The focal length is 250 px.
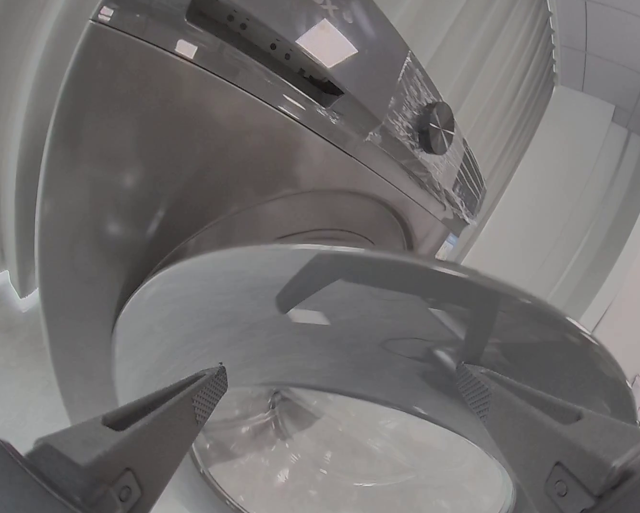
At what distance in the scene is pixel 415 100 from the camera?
0.202m

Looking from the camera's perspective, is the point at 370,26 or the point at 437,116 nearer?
the point at 370,26

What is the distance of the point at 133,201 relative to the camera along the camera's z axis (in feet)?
0.453

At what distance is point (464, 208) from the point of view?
37.4 centimetres

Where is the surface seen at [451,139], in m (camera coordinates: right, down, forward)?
(0.149, -0.133, 0.244)

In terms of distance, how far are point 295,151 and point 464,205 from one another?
1.049 feet

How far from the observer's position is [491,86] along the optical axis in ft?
3.401

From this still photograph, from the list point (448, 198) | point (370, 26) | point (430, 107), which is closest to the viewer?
point (370, 26)

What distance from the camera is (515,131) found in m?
1.536

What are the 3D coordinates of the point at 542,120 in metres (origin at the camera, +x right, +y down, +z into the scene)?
(2.336, -1.416, 1.804)

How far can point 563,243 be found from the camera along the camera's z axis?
5.720 ft

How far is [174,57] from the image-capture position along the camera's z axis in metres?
0.103

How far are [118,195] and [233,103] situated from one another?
93mm

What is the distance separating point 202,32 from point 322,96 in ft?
0.298

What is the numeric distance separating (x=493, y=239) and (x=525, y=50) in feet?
5.711

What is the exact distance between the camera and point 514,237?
2.057 meters

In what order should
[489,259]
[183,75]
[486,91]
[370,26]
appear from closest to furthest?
[183,75] < [370,26] < [486,91] < [489,259]

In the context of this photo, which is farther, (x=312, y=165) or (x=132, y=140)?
(x=312, y=165)

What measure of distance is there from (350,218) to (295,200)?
7.6 cm

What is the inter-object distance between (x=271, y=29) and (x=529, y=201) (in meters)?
2.837

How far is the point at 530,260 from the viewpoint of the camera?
6.420 feet

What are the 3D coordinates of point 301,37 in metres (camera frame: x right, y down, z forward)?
(-0.014, -0.134, 0.121)

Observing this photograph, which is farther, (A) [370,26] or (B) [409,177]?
(B) [409,177]
